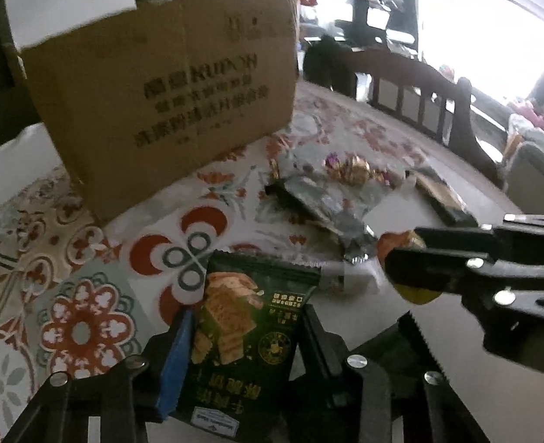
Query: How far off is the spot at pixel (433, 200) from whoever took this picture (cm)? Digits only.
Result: 21.4
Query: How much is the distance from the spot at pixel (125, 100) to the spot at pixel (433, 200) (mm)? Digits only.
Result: 258
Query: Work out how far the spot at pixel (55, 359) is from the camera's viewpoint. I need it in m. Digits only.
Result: 0.109
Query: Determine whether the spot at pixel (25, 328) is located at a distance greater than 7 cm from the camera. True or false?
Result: True.
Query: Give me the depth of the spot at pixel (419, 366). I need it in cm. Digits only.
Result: 11.6
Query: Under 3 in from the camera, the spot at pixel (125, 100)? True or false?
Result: False.
